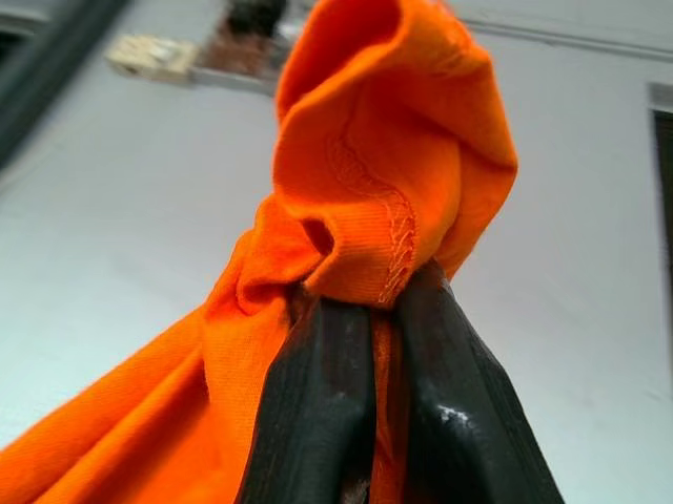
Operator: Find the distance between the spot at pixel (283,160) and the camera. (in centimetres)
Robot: 6.9 centimetres
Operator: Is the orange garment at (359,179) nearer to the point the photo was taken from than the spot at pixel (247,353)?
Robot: Yes
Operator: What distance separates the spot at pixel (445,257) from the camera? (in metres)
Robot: 0.088 metres
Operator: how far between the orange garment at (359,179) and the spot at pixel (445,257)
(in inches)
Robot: 1.2 inches
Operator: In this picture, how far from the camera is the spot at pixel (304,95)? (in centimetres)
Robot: 6.9 centimetres
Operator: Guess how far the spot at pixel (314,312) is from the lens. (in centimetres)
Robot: 6.8 centimetres
